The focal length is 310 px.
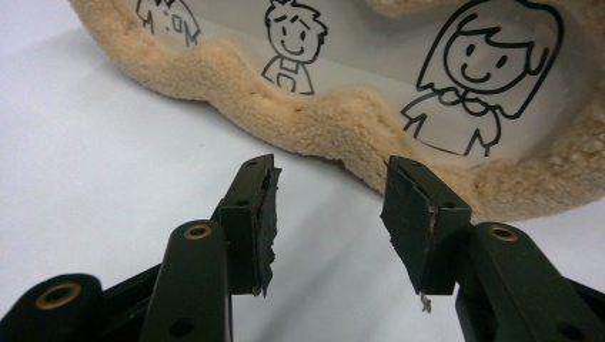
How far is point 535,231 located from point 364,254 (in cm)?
9.4

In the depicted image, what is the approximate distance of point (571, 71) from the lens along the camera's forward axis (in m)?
0.118

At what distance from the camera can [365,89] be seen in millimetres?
157

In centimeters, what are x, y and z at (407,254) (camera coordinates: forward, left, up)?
(8.8, -3.0, -2.4)

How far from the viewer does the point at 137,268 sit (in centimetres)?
14.3

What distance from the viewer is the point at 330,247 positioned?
0.153 m

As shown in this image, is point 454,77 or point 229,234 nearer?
point 229,234

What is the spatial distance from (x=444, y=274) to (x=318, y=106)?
0.351ft

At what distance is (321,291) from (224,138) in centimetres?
10.5

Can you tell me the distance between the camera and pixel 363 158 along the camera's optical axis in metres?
0.158

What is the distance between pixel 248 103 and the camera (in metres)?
0.175

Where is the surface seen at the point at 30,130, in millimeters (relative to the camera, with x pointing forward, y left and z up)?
(185, 164, 25)

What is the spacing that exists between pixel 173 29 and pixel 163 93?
0.040m

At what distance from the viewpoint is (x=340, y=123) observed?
0.504 feet

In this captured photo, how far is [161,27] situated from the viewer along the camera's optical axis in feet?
0.633

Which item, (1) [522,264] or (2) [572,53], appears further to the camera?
(2) [572,53]

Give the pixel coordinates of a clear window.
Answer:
(371, 43)

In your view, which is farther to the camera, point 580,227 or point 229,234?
point 580,227
